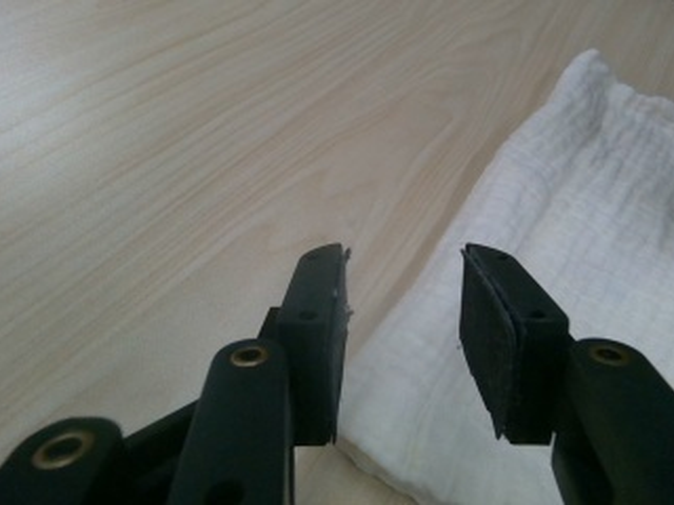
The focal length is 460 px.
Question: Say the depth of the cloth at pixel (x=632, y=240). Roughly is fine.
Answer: 22 cm

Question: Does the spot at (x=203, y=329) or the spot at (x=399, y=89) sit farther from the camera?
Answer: the spot at (x=399, y=89)

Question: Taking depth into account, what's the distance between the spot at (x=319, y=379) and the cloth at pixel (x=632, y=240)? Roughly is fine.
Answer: 21 cm

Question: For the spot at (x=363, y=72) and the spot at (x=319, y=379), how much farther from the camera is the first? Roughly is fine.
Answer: 18 cm

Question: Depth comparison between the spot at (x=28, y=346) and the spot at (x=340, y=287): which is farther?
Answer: the spot at (x=28, y=346)

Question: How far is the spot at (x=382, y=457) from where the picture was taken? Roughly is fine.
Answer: 14 cm

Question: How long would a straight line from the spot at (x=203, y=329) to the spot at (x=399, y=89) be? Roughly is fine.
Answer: 17 cm

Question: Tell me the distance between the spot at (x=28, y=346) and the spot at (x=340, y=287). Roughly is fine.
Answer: 12 cm

